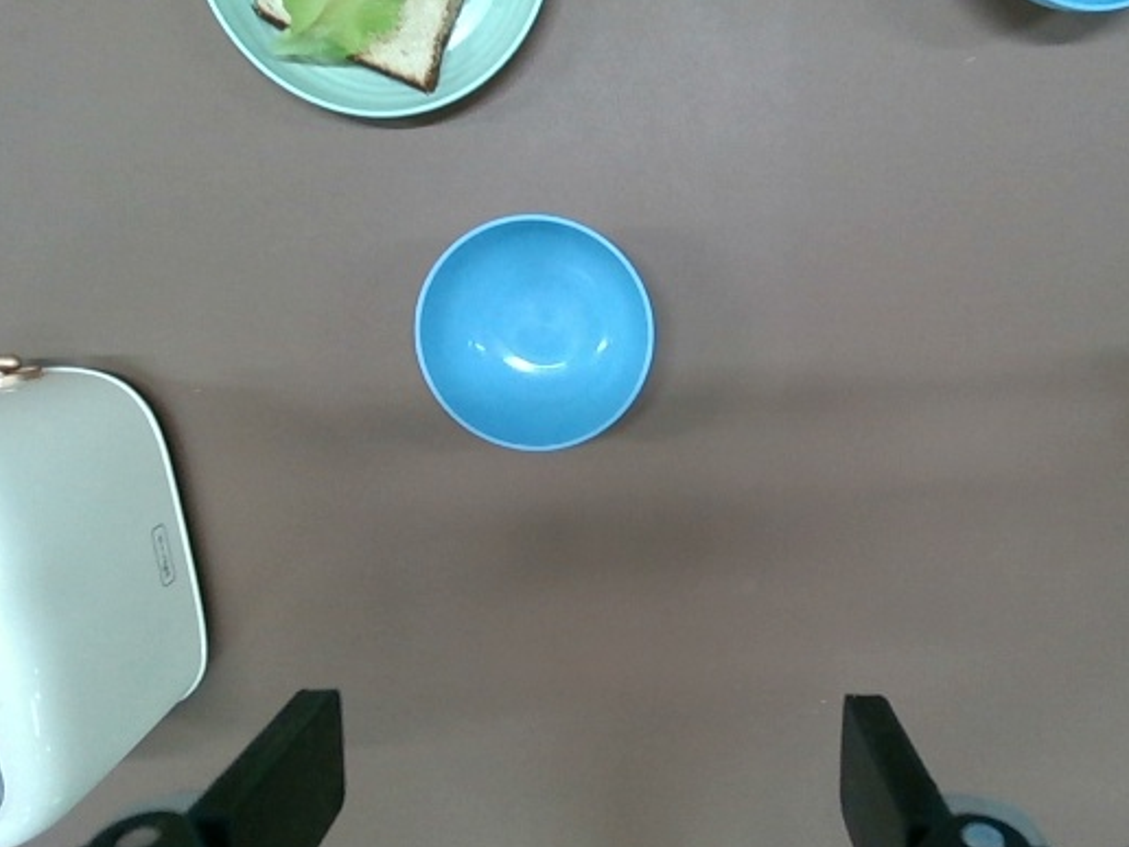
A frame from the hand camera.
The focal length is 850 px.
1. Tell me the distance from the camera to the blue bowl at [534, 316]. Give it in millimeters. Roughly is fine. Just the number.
514
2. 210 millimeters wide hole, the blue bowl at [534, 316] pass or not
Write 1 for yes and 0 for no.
1
